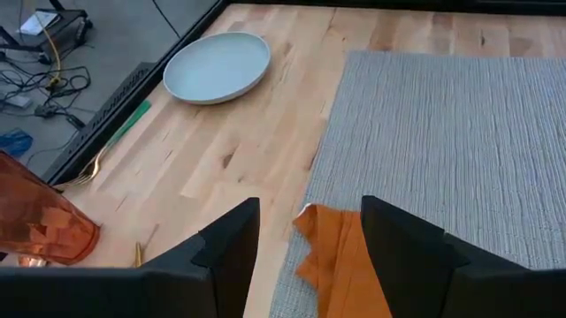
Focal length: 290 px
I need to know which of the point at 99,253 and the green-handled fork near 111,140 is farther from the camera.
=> The green-handled fork near 111,140.
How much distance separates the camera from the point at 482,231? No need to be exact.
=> 305 mm.
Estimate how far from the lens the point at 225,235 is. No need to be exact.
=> 72 mm.
